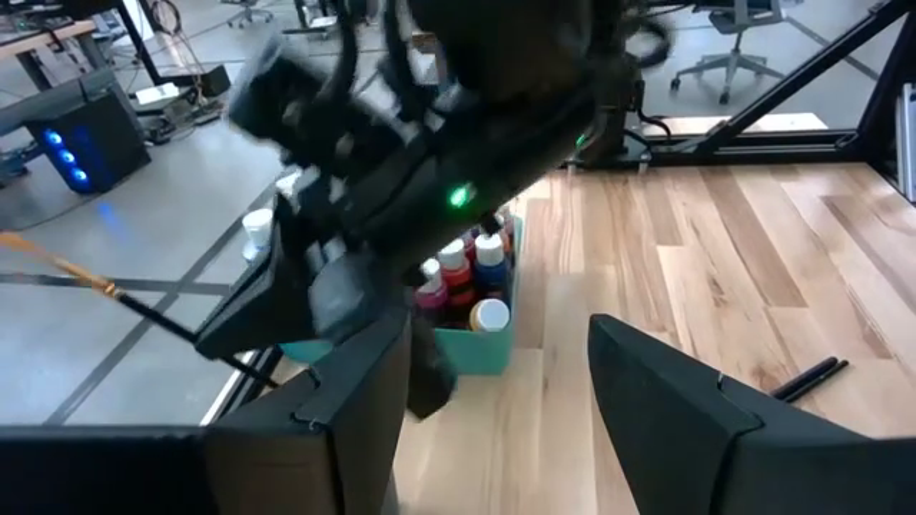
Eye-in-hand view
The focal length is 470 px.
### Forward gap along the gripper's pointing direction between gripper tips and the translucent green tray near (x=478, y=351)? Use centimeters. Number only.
27.1

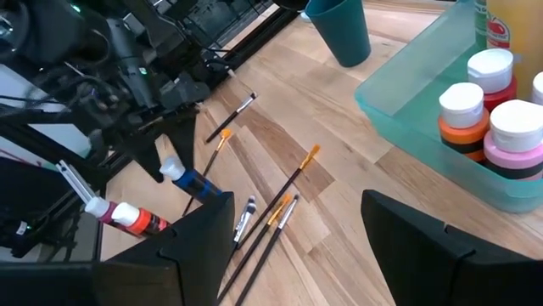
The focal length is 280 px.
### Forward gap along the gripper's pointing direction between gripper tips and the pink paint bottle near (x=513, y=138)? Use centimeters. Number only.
6.4

